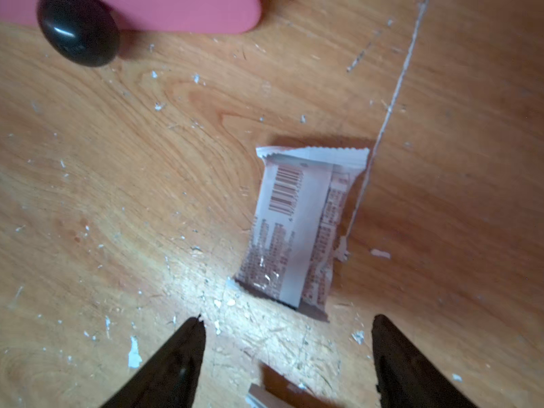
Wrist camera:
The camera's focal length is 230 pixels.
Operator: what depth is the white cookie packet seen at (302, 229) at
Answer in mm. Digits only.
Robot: 116
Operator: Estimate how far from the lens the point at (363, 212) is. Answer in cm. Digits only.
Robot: 11.6
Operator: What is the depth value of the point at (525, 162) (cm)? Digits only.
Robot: 10.0
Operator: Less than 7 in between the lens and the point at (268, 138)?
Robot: yep
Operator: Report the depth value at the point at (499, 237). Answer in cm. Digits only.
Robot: 10.3
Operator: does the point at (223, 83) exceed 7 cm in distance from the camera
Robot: yep
